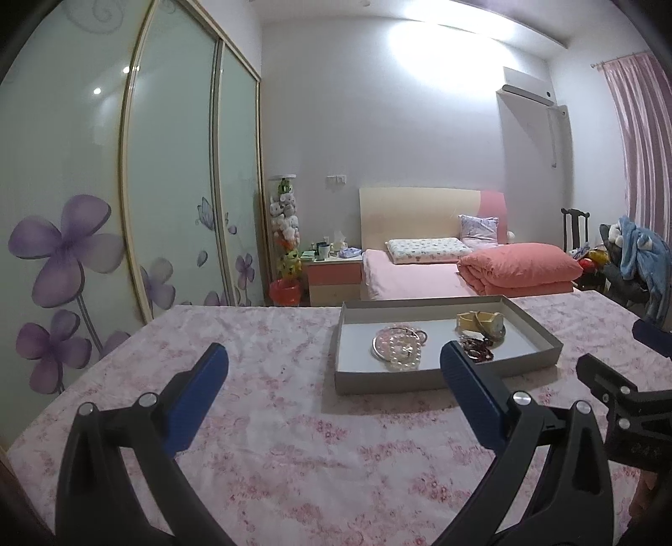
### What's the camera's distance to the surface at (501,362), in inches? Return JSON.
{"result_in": 10.0}

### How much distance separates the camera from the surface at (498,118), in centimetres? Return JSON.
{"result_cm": 193.6}

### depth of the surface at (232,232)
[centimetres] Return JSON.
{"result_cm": 166.8}

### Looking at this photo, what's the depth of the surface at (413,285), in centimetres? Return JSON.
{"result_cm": 148.1}

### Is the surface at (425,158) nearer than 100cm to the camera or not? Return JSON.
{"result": false}

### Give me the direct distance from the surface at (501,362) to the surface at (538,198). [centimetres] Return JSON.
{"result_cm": 292.8}

